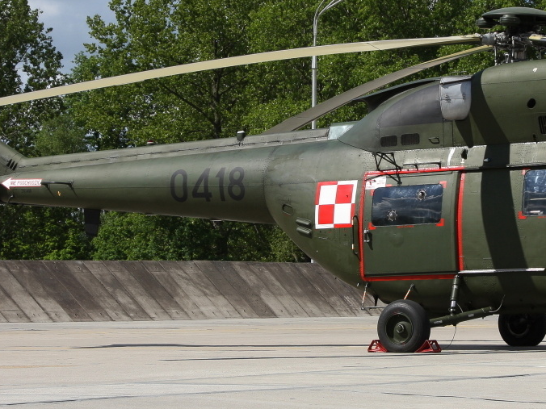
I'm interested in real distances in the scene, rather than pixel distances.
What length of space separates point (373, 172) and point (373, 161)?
0.17 metres

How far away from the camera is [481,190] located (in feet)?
56.6

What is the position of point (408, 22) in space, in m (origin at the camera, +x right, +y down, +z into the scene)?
(6.47, -8.69, 56.80)

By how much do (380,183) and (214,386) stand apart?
701 cm

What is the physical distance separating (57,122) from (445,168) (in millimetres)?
54117

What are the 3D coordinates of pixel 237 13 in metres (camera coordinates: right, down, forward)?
(-1.88, -10.13, 63.52)

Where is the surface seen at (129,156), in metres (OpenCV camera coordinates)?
(-2.46, -0.82, 20.80)

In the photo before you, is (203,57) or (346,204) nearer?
(346,204)

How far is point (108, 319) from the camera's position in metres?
35.7

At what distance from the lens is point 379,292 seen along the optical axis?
60.5 ft

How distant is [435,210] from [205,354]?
403 centimetres

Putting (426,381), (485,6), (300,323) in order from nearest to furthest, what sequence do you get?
(426,381), (300,323), (485,6)

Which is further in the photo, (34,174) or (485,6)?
(485,6)

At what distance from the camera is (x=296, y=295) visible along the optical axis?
134 ft

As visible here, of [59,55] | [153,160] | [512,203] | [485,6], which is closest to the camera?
[512,203]

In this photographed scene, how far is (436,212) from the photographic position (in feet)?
58.0

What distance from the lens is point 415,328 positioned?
57.5 ft

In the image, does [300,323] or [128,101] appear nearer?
[300,323]

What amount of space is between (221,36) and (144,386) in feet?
171

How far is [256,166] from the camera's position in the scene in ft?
63.7

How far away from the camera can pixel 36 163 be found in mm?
22109

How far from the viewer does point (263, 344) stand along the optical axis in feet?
68.6

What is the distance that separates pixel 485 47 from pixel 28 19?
58.4 meters
